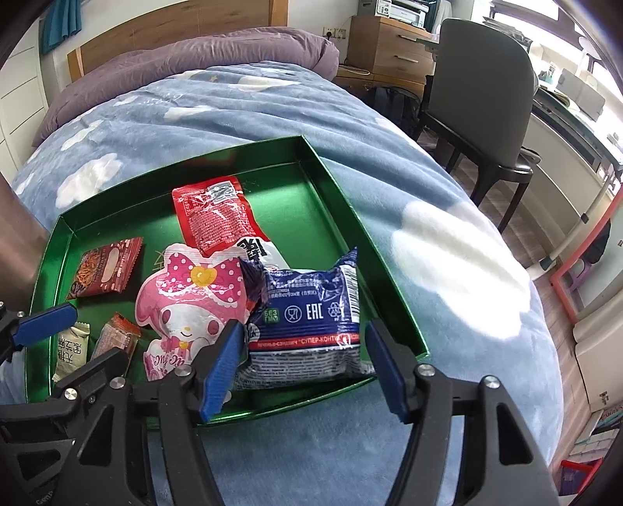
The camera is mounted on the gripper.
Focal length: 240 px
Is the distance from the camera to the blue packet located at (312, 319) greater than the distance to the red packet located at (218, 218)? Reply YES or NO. NO.
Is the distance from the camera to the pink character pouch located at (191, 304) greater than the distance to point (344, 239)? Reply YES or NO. NO.
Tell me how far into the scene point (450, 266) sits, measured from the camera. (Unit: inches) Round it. 7
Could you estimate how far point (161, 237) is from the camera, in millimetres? 184
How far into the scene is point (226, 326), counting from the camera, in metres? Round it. 0.11
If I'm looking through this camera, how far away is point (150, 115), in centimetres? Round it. 36
